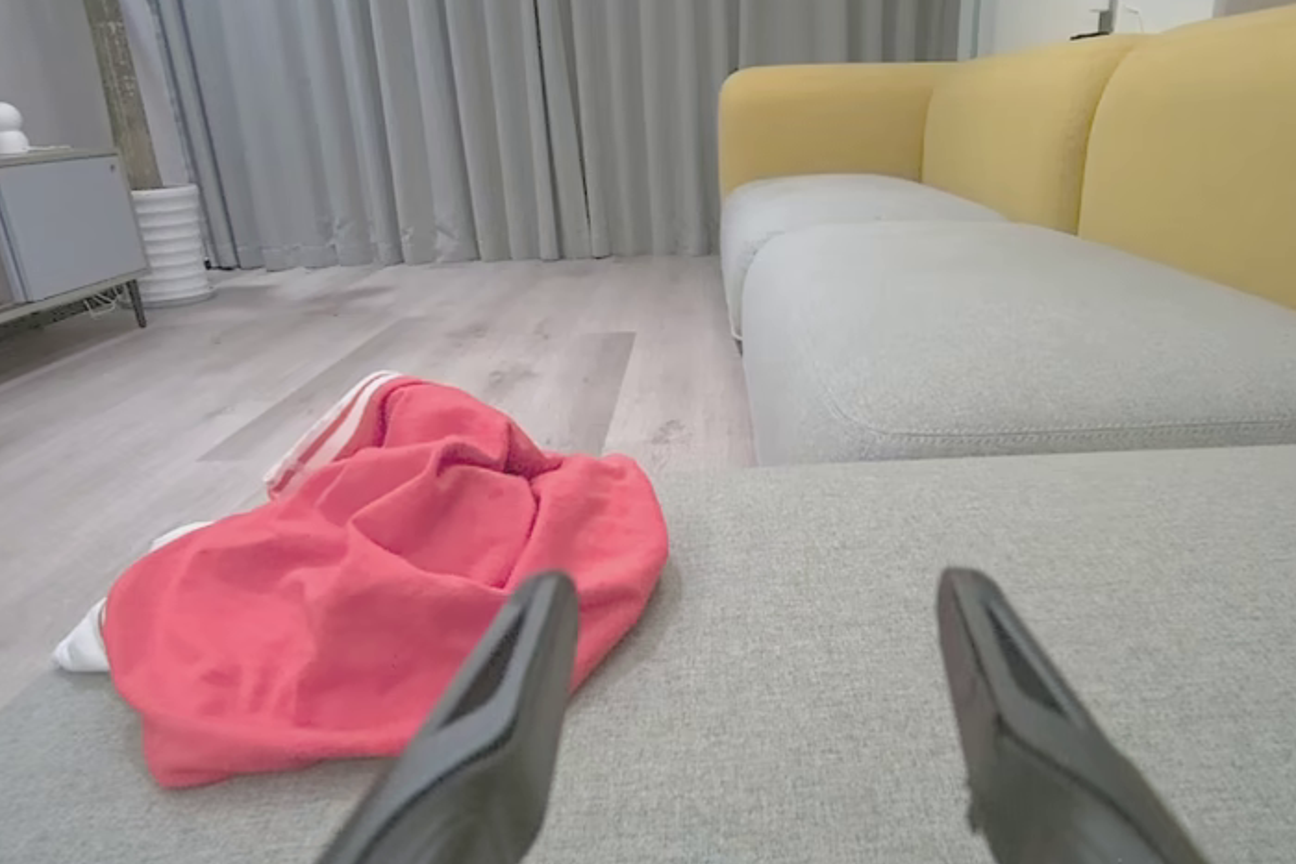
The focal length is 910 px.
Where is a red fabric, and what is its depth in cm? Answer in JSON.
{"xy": [299, 620], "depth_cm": 31.0}
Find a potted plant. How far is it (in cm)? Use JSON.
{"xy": [174, 283], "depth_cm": 291.5}
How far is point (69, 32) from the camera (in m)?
2.77
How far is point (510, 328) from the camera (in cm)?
254.5
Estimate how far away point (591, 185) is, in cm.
360.9
